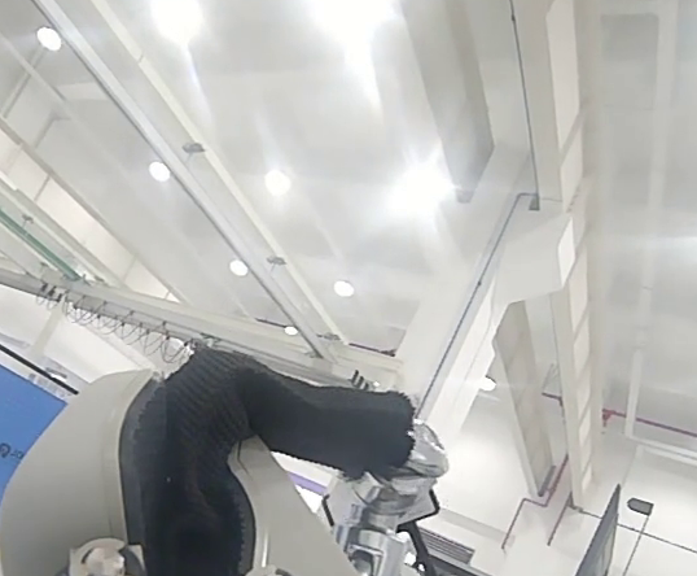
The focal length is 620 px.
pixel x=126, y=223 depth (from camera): 5.95 m.
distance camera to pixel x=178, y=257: 6.07 m.
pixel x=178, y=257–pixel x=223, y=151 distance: 1.52 m.
